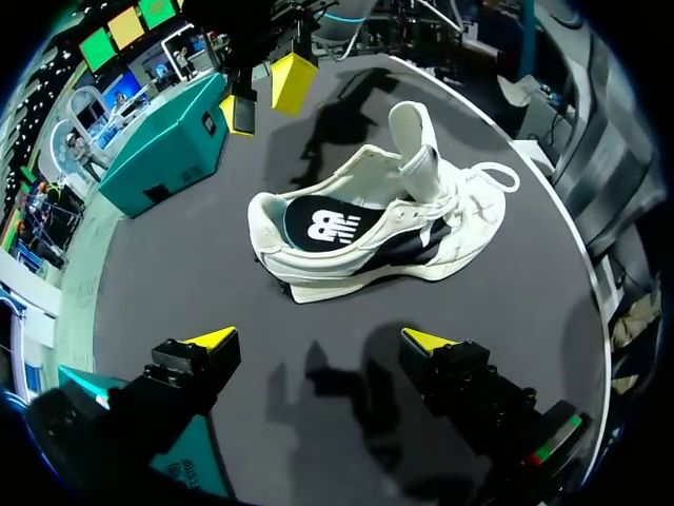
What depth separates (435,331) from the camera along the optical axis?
206mm

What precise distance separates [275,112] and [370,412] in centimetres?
61.5

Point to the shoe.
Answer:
(369, 226)

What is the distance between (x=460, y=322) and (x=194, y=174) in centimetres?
50.8

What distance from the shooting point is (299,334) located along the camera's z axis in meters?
0.23

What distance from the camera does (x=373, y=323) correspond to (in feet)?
0.73

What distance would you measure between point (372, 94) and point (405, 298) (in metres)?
0.49

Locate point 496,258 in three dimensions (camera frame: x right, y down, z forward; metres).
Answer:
(0.210, 0.008, 0.224)

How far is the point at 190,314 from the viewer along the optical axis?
26.1cm

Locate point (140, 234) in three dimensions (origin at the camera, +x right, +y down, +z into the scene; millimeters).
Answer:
(-426, -40, 366)

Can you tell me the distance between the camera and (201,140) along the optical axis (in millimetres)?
344

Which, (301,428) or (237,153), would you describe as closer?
(301,428)

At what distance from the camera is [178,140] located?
297mm

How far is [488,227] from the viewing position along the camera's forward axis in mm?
194

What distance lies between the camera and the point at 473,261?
229 millimetres

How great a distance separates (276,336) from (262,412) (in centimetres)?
9.4

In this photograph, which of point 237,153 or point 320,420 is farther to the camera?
point 237,153

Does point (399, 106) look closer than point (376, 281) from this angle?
Yes

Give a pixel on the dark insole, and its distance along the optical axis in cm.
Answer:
(321, 224), 19.4 cm
